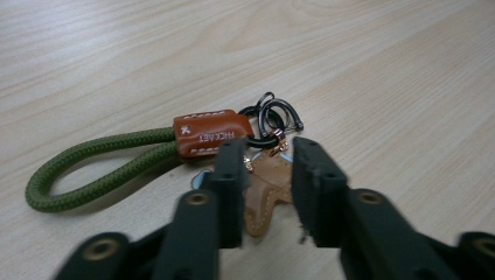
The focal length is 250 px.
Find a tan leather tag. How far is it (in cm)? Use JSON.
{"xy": [204, 128], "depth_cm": 12.4}
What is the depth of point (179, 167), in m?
0.128
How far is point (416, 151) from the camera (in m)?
0.151
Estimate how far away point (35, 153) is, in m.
0.122
